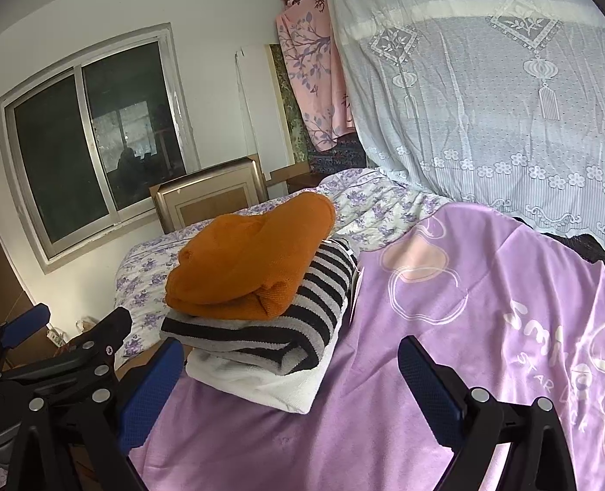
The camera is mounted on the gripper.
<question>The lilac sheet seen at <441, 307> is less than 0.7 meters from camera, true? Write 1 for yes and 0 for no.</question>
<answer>1</answer>
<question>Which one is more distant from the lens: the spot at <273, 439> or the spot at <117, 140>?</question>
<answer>the spot at <117, 140></answer>
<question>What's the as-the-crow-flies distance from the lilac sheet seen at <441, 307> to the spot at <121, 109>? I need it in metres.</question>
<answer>1.802 meters</answer>
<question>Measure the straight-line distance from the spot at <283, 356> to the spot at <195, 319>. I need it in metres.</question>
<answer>0.092 meters</answer>
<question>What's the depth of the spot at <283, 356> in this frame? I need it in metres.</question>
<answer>0.224 meters</answer>
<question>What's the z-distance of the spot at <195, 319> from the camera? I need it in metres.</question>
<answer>0.236 meters</answer>
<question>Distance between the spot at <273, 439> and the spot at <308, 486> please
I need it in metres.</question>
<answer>0.067 meters</answer>
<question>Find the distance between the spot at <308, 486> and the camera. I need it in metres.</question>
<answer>0.174 meters</answer>
